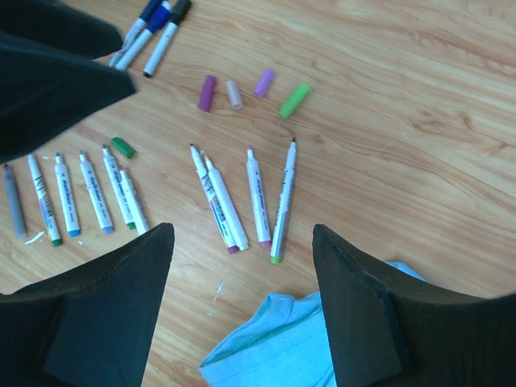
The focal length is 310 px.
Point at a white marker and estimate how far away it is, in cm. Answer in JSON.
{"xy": [61, 171], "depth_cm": 39.6}
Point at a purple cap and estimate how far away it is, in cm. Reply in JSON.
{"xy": [264, 84], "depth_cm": 34.3}
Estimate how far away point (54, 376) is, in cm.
6.6
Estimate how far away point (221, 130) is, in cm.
35.9
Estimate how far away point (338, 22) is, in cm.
33.6
